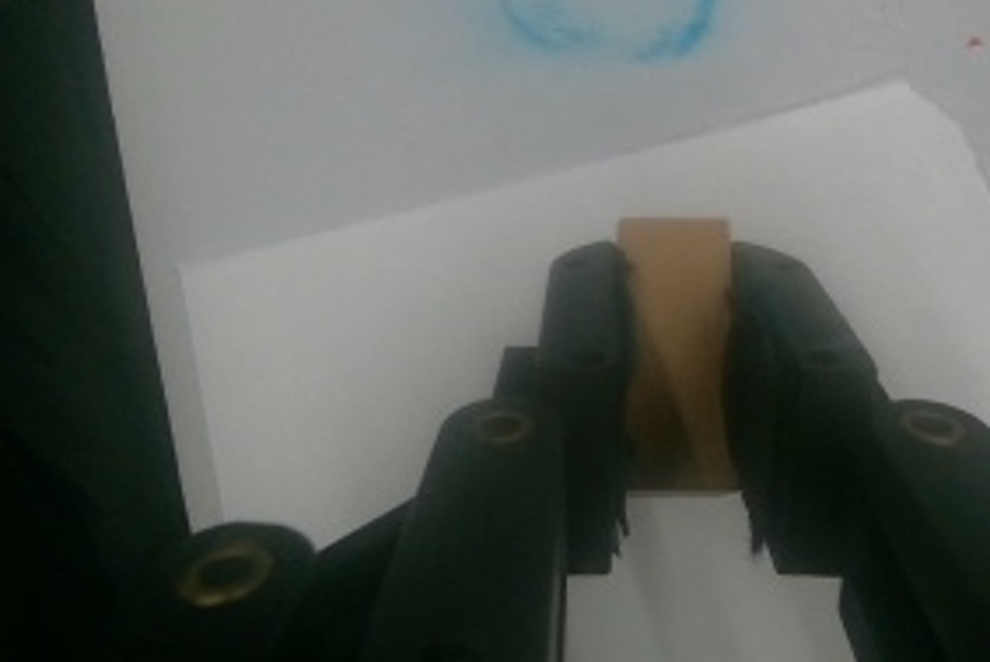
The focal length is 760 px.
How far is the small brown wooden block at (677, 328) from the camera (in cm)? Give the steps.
Physical size ≈ 3.6 cm
Opposite edges: (674, 221), (682, 487)
Size in pixels = √((682 − 674)² + (487 − 221)²) = 266 px
Depth = focal length × physical size / size in pixels = 760 × 3.6 / 266 = 10.3 cm
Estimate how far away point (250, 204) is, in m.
0.144
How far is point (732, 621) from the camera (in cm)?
12.2
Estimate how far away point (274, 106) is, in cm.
15.2
